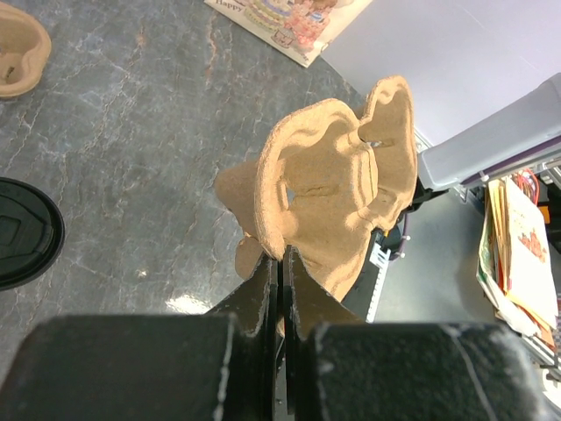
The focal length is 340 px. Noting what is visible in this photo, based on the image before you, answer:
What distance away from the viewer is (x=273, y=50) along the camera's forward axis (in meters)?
0.617

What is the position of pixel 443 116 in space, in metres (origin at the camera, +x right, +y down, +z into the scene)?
(0.346, -0.208, 0.746)

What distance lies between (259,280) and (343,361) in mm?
74

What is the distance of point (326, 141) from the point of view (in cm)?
18.1

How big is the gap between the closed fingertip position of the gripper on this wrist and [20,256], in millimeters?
215

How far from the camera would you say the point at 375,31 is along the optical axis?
65.7 centimetres

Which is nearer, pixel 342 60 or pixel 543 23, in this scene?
pixel 543 23

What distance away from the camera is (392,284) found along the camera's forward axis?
0.598m

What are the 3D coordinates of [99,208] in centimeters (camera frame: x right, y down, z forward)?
(-20.9, -0.4, 38.4)

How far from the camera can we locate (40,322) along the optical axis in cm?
32.6

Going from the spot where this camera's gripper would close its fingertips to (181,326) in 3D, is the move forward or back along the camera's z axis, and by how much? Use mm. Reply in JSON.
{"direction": "back", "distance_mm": 115}

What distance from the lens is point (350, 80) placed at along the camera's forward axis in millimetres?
719

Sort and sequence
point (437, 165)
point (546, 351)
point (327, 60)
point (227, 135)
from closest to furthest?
point (437, 165) < point (227, 135) < point (327, 60) < point (546, 351)

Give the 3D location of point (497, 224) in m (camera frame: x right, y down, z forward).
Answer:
(0.482, 0.028, 0.775)

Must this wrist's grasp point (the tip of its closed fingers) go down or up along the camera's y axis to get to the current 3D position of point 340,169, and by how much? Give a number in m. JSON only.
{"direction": "up", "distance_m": 0.042}

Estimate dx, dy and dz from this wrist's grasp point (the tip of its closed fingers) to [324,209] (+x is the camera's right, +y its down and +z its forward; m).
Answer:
(0.024, -0.020, 0.046)

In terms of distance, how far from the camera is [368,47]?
685mm

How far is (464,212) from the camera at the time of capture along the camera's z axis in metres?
0.801

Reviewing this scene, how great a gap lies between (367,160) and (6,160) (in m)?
0.367

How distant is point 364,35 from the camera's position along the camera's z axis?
26.37 inches

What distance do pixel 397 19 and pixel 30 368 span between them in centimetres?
73.5

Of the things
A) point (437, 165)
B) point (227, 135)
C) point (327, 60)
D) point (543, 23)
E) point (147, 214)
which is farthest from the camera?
point (327, 60)

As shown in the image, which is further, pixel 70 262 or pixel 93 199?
pixel 93 199

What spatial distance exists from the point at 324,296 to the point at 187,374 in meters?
0.064

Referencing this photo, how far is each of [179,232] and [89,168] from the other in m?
0.124

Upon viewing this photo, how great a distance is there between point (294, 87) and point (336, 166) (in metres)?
0.473

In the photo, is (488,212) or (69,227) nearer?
(69,227)
